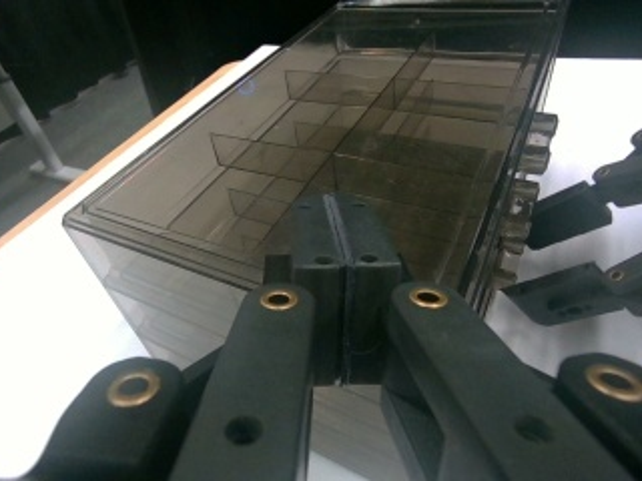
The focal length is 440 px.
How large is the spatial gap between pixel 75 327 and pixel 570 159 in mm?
336

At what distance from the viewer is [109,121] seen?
206.6 centimetres

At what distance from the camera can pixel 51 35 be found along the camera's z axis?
2.059 meters

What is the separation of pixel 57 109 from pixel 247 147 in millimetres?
2452

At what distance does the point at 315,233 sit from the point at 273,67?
0.175 meters

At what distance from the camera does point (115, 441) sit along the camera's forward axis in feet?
0.154

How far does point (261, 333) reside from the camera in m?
0.065

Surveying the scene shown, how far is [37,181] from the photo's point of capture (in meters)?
1.691

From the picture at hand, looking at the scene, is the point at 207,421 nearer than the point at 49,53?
Yes

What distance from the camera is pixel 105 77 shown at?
2.389 m

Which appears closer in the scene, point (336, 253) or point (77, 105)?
point (336, 253)

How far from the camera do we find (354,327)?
0.085 m

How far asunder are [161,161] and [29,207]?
1.723 metres

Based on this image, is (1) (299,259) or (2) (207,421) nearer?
(2) (207,421)

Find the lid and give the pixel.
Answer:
(295, 151)

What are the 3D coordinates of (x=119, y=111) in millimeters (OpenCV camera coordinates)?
(-1021, -655, 2146)

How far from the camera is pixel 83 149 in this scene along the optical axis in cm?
188.8

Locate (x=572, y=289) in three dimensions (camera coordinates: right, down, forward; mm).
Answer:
(100, 20, 178)
